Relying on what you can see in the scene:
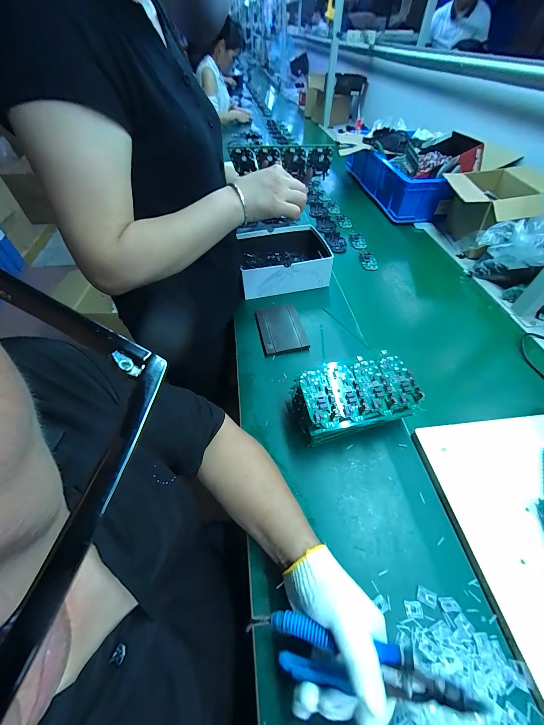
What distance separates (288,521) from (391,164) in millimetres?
1202

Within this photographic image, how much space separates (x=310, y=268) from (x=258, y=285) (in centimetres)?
13.6

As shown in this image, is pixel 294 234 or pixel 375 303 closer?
pixel 294 234

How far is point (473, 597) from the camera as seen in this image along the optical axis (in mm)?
354

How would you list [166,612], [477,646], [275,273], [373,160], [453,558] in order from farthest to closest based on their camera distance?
1. [373,160]
2. [275,273]
3. [453,558]
4. [477,646]
5. [166,612]

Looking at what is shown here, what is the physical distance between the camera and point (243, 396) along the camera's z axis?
0.55 meters

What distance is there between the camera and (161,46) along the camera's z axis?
0.36 metres

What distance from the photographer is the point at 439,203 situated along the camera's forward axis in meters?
0.97

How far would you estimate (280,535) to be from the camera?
34.4cm

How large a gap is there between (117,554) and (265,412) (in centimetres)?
32.0

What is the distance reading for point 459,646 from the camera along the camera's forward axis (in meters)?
0.33

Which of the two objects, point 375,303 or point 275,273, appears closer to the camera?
point 275,273

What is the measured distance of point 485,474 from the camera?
1.433 ft

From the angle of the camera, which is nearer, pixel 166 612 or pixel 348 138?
pixel 166 612

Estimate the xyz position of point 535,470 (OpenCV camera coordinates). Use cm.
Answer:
(41.5, 17.0, 43.8)

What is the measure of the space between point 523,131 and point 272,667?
2.01 metres

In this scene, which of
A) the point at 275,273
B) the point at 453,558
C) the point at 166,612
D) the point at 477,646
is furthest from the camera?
the point at 275,273

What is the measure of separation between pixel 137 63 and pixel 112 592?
1.758 feet

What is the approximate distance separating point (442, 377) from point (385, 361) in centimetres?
54.2

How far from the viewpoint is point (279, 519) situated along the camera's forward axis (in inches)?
13.88

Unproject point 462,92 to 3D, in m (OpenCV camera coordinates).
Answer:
(0.872, -1.237, 1.278)

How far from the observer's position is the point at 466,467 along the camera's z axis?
1.460 ft

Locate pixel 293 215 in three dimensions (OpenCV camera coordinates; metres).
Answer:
(0.032, -0.214, 0.407)
